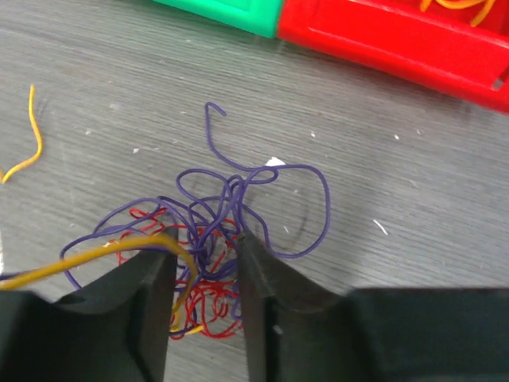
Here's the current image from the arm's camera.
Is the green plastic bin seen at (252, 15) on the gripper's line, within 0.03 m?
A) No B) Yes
A)
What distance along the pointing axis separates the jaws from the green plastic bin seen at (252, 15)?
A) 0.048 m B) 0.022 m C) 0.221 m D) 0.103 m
D)
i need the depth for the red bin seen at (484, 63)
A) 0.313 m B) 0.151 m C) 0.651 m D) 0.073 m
B)
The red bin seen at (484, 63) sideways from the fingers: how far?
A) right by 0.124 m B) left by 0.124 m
A)
